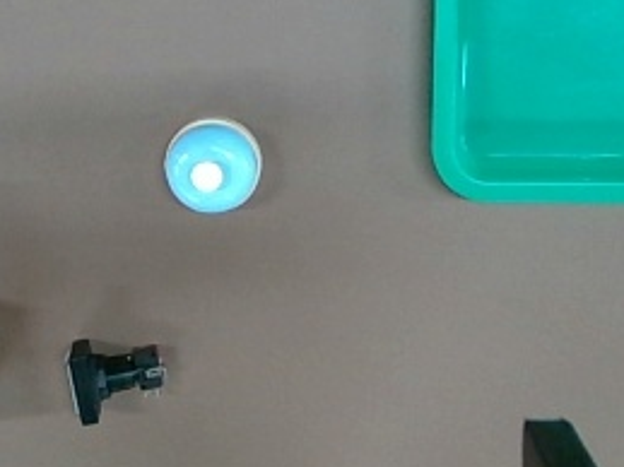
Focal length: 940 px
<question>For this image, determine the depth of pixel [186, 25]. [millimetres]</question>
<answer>Close to 609 mm.</answer>
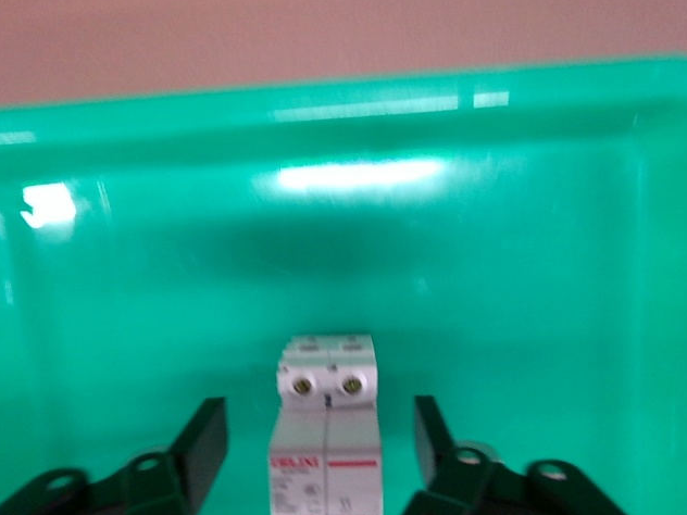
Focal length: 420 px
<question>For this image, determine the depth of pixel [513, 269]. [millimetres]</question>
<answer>Close to 187 mm.</answer>
